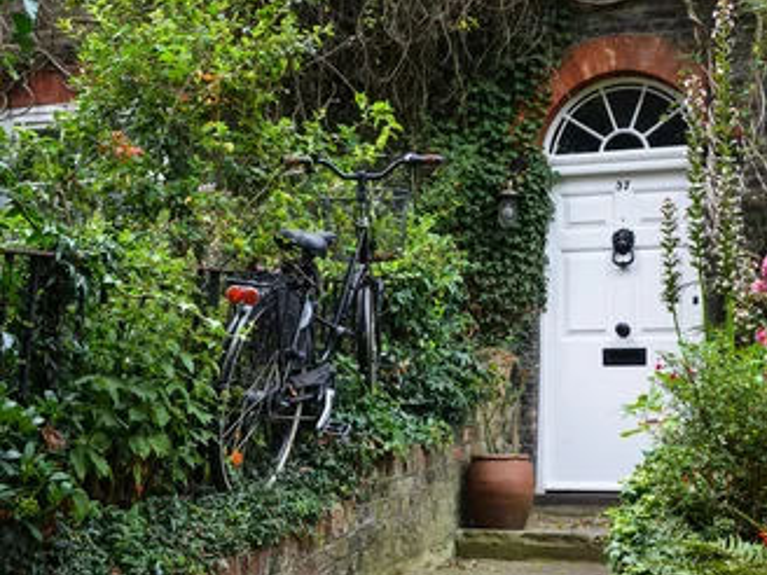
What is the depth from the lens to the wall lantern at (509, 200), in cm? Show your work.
Opposite edges: (510, 178), (510, 229)
Physical size across the line of sight ≈ 37.4 cm
Size in pixels = 229 − 178 = 51 px
Focal length ≈ 1180 px
Distance = focal length × physical size ÷ size in pixels = 1180 × 37.4 ÷ 51 = 865.3 cm
